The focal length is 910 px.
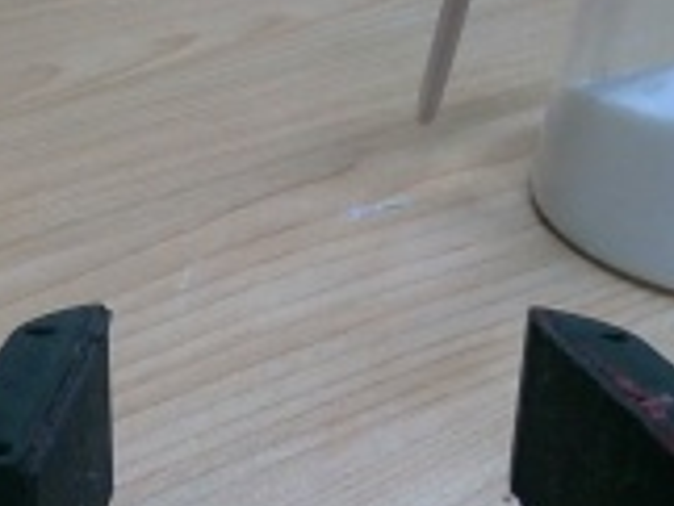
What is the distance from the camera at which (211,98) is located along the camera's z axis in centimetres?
27.6

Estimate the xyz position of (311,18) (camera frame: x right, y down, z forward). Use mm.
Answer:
(-10, -82, 330)

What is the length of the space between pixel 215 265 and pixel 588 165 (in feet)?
0.29

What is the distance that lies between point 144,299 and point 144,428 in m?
0.04

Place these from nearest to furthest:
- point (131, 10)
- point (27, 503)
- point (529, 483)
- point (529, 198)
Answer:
point (27, 503) < point (529, 483) < point (529, 198) < point (131, 10)

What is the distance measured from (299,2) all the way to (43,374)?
279 millimetres

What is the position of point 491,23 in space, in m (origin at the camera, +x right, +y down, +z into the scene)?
(0.053, -0.081, 0.337)

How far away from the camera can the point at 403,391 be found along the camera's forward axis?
7.23 inches

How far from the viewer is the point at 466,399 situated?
0.18 m

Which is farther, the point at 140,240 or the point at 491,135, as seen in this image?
the point at 491,135

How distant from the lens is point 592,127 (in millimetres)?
213

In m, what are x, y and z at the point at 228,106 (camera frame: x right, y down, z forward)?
(-0.033, -0.043, 0.273)

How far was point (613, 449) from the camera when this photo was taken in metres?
0.08

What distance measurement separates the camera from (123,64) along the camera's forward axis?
0.29m

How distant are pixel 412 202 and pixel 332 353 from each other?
6.3 cm

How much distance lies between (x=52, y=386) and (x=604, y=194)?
16.3cm

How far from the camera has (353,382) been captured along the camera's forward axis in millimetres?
184

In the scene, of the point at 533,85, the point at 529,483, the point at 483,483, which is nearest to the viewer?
the point at 529,483

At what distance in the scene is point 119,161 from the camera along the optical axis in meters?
0.24

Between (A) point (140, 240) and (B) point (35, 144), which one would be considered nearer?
(A) point (140, 240)

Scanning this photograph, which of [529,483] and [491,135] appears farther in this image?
[491,135]

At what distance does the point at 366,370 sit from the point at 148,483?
52 millimetres

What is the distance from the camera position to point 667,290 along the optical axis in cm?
21.9
